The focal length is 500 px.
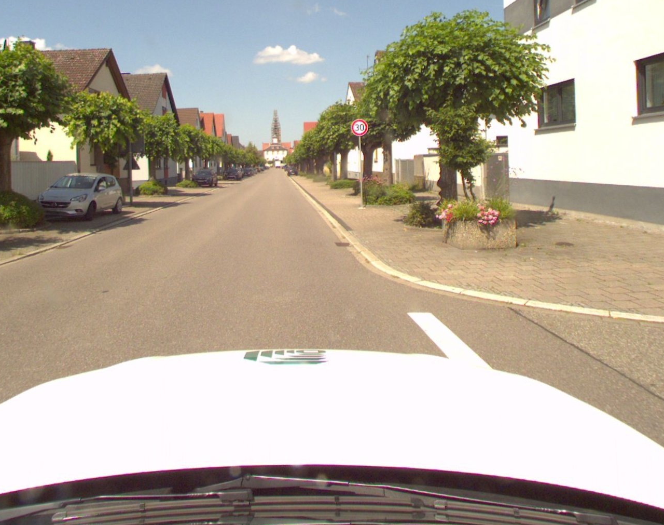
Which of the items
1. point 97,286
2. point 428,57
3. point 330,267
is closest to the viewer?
point 97,286

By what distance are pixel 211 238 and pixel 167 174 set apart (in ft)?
123

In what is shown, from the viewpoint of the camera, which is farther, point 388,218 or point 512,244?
point 388,218

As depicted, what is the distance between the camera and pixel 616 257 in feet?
27.6

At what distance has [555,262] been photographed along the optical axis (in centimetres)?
824

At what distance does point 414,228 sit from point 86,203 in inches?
392

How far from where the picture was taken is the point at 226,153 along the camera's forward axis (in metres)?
59.9

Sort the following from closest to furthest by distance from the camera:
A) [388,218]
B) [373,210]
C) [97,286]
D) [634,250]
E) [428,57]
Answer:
[97,286] → [634,250] → [428,57] → [388,218] → [373,210]

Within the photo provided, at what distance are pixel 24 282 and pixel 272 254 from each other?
4086 mm

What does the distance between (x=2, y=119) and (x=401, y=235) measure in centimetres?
992

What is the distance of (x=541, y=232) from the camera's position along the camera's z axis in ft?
36.9

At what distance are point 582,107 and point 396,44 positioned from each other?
5.28 metres

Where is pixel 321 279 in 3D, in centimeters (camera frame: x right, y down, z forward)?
(-19, 21, 730)

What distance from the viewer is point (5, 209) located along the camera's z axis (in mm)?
12176

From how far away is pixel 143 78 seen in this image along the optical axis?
141 feet

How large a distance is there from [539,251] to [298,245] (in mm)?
4495

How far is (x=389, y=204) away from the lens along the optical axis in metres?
18.8

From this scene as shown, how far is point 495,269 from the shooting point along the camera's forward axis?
26.0ft

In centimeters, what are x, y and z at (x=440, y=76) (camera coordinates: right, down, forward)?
(217, -372, 1003)

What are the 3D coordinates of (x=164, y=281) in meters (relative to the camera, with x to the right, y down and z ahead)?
(-2.38, 0.25, 7.00)

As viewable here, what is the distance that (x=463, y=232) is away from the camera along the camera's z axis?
941 centimetres

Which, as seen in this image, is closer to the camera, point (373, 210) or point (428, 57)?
point (428, 57)

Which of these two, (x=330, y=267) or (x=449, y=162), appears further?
(x=449, y=162)
